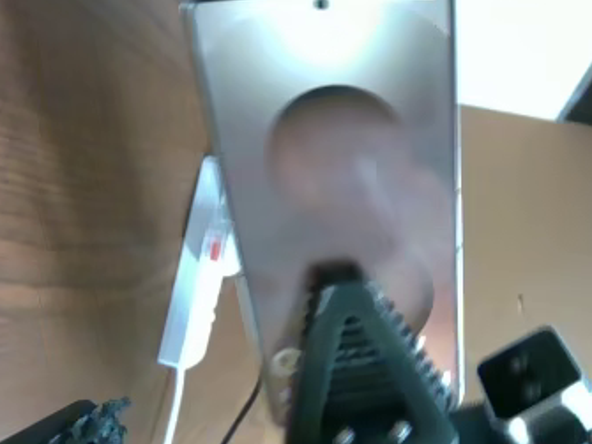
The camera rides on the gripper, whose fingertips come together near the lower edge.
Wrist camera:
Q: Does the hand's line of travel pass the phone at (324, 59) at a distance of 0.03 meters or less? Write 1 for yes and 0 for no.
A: 0
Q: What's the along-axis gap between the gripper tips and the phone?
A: ~0.11 meters
